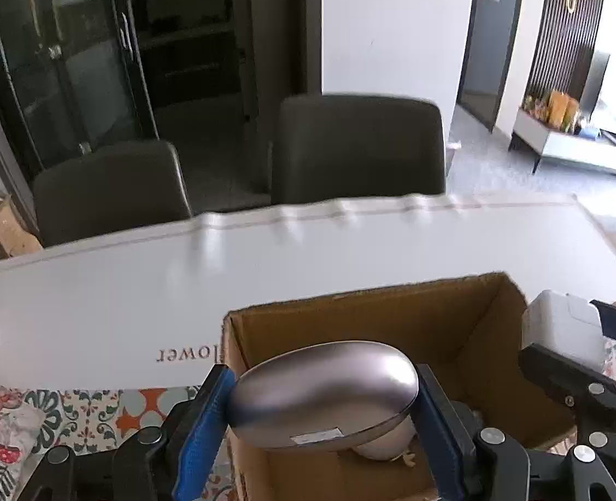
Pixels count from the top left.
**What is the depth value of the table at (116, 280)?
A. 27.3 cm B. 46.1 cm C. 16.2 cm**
B.

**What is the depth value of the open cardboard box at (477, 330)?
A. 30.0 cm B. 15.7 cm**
A.

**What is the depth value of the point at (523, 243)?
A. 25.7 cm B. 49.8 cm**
B.

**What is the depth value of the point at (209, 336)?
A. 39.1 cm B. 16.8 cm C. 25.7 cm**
A.

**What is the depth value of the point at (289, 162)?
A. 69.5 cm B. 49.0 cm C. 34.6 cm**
A.

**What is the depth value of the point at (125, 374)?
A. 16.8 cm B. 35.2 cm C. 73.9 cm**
B.

